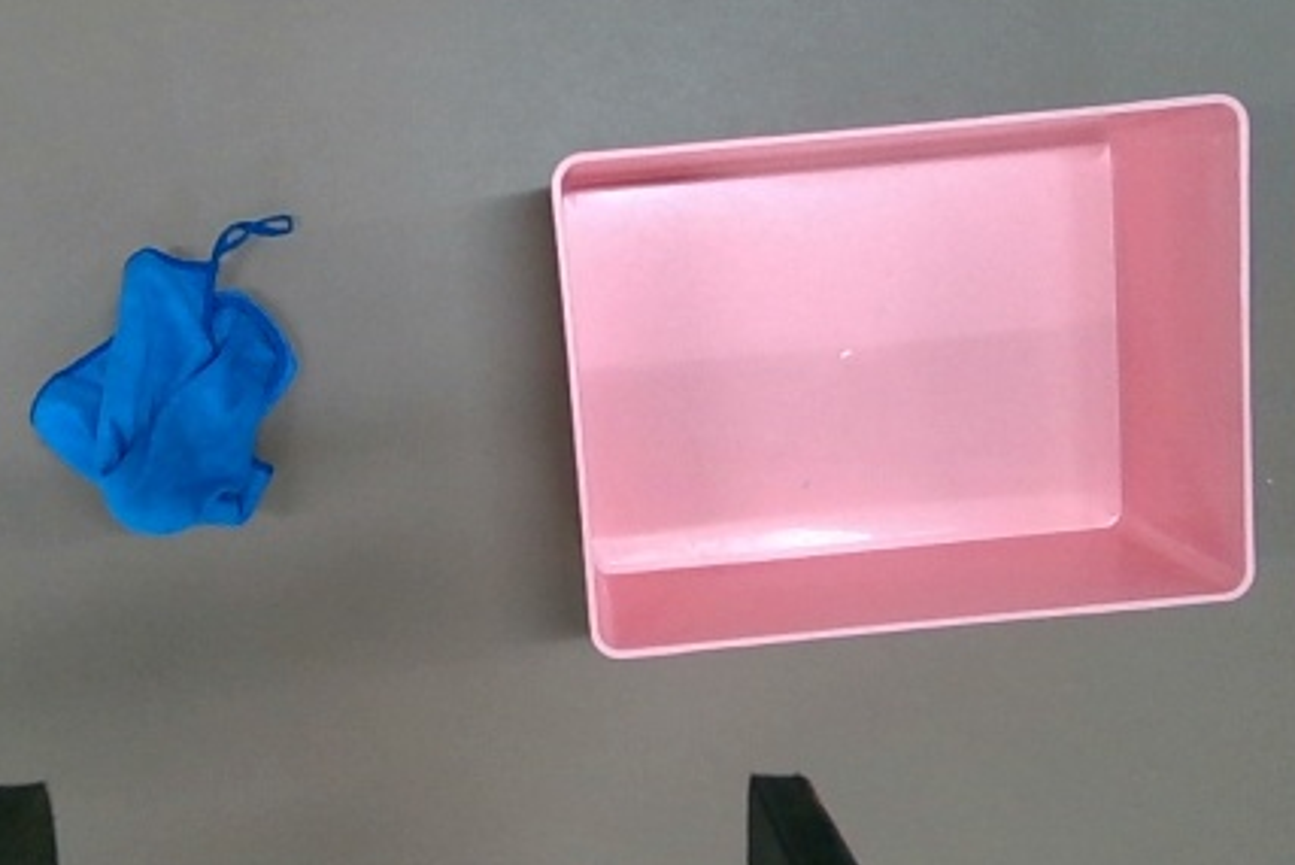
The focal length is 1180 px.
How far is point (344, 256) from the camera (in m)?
0.64
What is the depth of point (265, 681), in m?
0.67
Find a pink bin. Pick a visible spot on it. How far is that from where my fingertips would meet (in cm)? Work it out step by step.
Where the fingertips would meet: pixel (403, 799), depth ≈ 16.4 cm
Pink bin: pixel (914, 374), depth ≈ 64.2 cm
Forward = object depth - fingertip depth = 64.2 - 16.4 = 47.8 cm
Right of the fingertips ≈ 24.8 cm
Down from the fingertips ≈ -5.8 cm
Total distance = √(forward² + right² + down²) = √(47.8² + 24.8² + (-5.8)²) = 54.2 cm
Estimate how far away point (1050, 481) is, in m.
0.65
